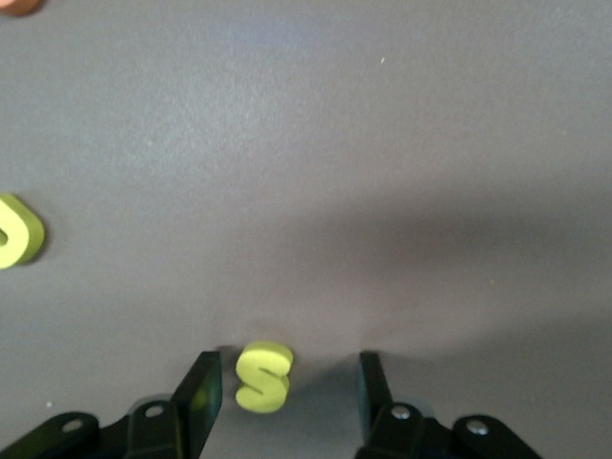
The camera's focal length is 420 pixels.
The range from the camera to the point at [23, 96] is 15.6 centimetres.
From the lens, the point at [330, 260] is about 15.1 centimetres away.
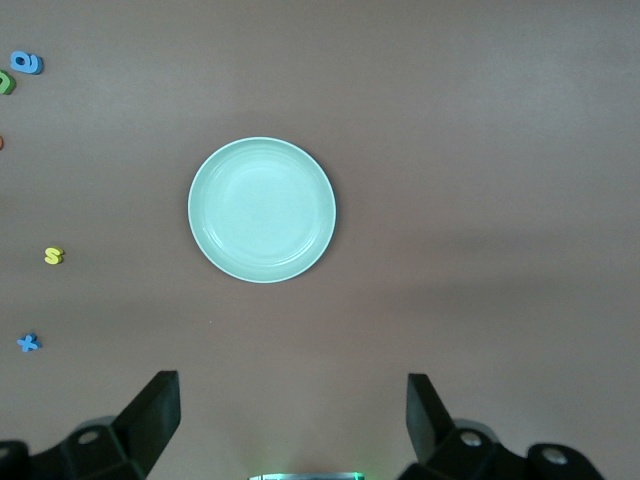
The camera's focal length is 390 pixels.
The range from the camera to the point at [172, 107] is 51.3 centimetres.
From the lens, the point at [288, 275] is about 54.7 centimetres away.
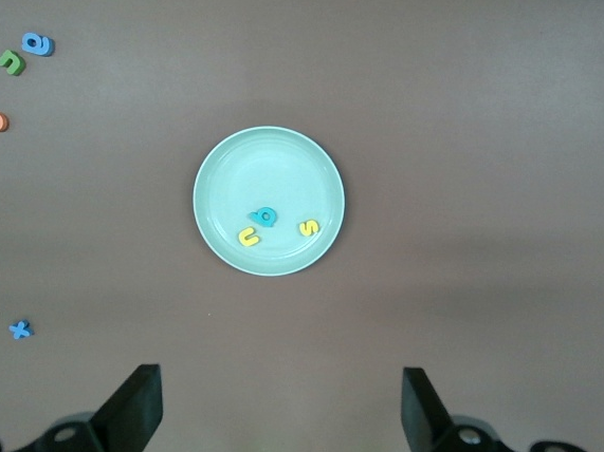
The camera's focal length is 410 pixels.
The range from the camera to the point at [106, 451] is 11.3 centimetres.
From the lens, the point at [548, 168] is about 54.5 centimetres away.
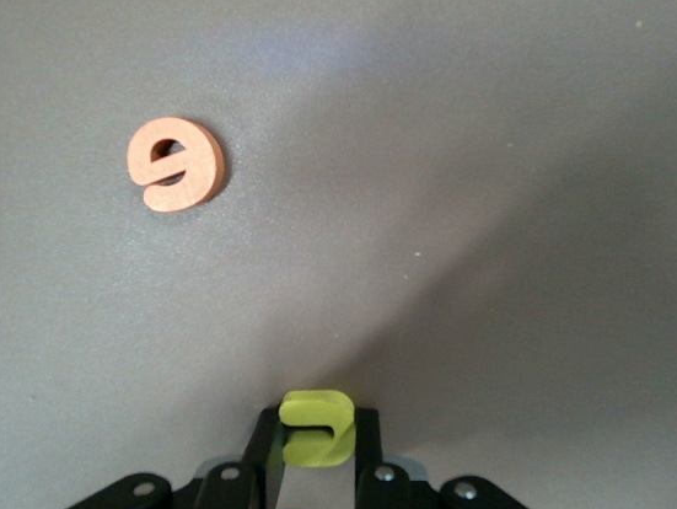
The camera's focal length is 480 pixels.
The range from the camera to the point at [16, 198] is 14.9 centimetres.
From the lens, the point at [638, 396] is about 14.9 centimetres away.
